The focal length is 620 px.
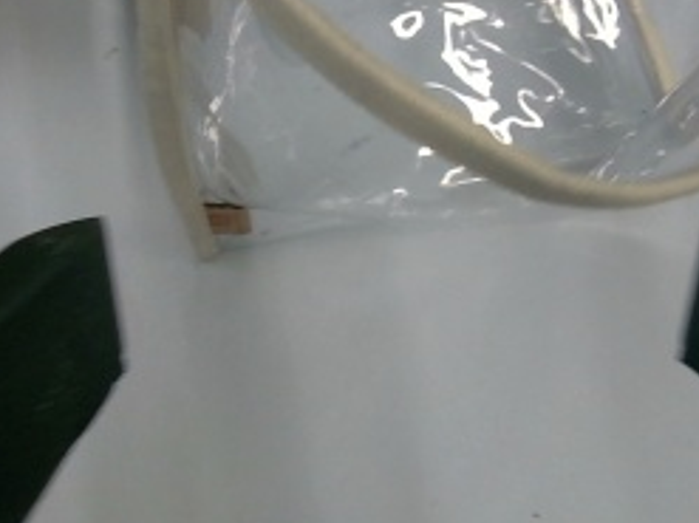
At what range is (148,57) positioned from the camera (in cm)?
16.0

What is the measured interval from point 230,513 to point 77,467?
0.075 meters

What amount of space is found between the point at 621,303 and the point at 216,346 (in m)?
0.193

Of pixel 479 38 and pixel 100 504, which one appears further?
pixel 479 38

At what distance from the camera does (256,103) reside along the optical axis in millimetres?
318

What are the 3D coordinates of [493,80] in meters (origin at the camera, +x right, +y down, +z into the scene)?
(0.073, -0.092, 0.310)

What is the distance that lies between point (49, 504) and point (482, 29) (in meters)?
0.314

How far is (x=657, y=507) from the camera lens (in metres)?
0.272

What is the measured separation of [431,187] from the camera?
30.3 cm

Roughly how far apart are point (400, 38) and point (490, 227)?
11.0 centimetres

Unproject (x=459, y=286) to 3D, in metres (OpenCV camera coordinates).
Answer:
(0.053, 0.012, 0.294)

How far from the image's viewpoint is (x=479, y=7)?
12.49 inches

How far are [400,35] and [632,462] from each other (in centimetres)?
23.6

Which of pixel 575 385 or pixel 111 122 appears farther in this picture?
pixel 111 122

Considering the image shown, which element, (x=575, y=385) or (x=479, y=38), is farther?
(x=479, y=38)

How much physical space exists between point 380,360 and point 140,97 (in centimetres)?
18.3

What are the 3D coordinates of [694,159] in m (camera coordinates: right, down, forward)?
(0.169, -0.050, 0.297)

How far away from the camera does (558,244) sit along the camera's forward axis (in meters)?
0.294

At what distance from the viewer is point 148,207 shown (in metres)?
0.309

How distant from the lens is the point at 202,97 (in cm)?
32.3

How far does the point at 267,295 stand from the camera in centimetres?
29.8
